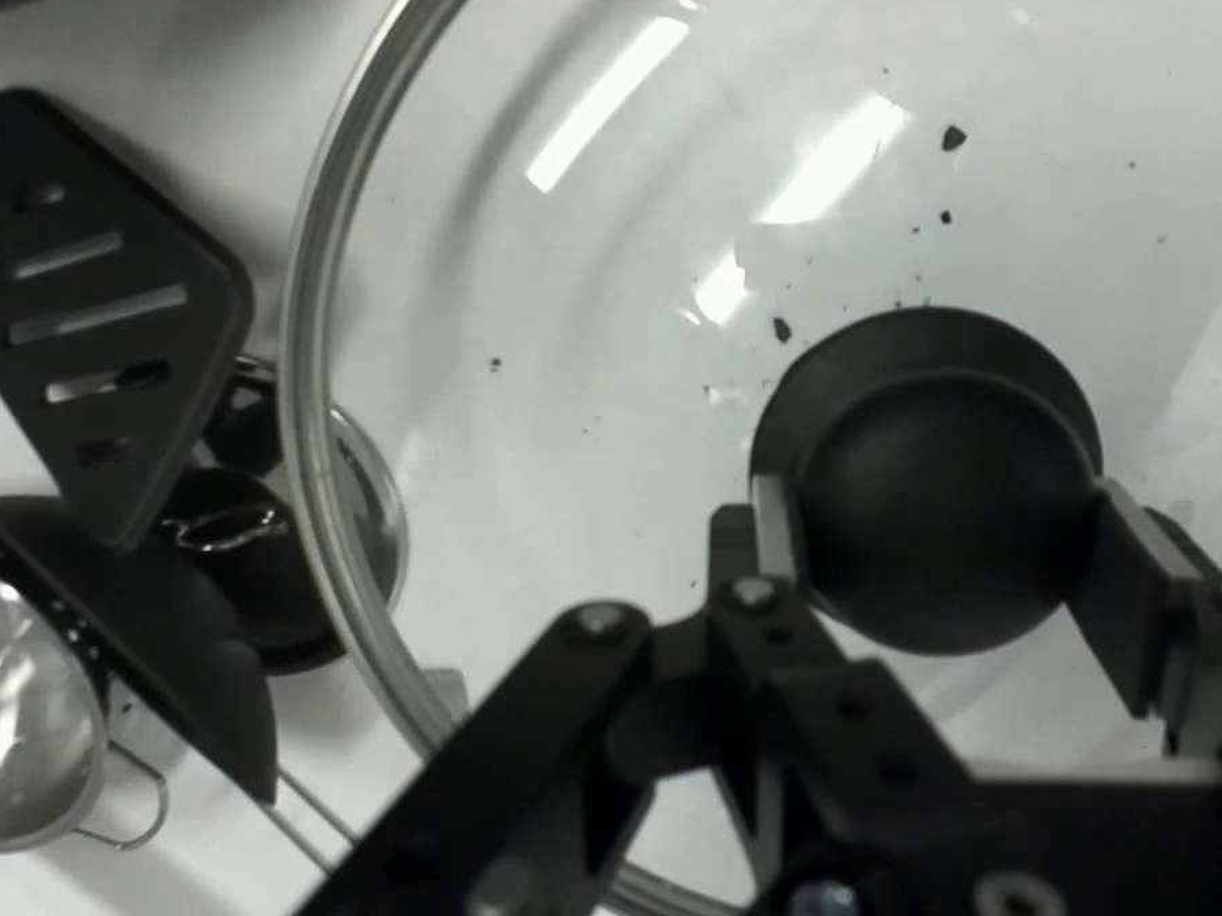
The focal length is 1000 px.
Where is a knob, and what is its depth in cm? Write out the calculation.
Position in the image: (935, 483)
Endpoints: (864, 320), (1014, 638)
Apparent size = sqrt((1014 - 864)**2 + (638 - 320)**2) = 352 px
Real size ~ 6.2 cm
Depth = focal length * real size / apparent size = 1000 * 6.2 / 352 = 17.6 cm
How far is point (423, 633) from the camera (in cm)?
29.2
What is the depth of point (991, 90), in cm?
23.5
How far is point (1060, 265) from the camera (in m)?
0.246
